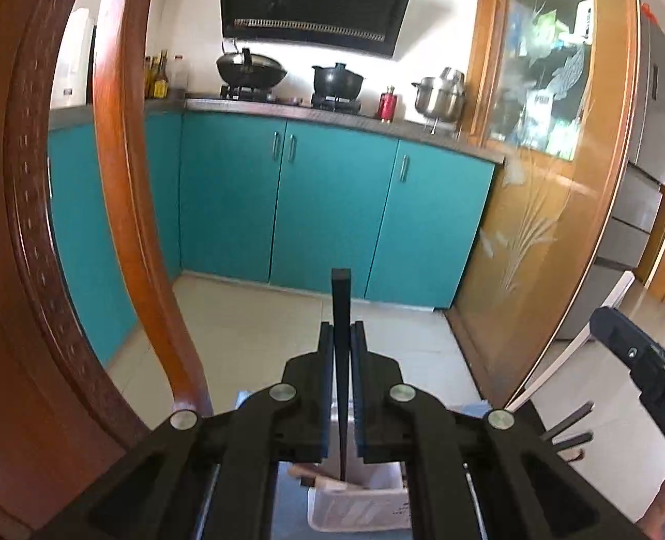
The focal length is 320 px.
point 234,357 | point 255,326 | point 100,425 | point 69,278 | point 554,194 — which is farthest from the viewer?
point 255,326

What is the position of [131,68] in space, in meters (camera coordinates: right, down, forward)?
(-0.148, -0.143, 0.160)

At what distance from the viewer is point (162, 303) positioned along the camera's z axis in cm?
24.4

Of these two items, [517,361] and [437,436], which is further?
[517,361]

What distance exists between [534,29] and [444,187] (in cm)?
84.2

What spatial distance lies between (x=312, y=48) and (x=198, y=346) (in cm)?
146.6

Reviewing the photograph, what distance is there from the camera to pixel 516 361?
2.906ft

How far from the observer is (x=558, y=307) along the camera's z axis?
727 mm

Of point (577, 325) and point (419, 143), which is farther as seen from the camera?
point (577, 325)

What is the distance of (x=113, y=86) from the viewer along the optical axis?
0.153 metres

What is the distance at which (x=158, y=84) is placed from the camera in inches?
46.88

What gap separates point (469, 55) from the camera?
4.348ft

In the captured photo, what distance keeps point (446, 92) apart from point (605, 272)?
3.967ft

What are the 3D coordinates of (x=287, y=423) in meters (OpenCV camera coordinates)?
(-0.011, 0.039, 0.074)

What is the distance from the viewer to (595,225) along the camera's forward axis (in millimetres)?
603

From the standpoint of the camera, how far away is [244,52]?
94.9 centimetres

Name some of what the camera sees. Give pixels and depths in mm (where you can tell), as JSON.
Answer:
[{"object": "wood-framed glass door", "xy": [549, 178]}, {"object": "blue cloth", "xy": [291, 539]}, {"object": "black chopstick", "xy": [341, 292]}, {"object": "white slotted utensil basket", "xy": [359, 508], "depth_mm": 213}]

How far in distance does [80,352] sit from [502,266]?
123.4 cm
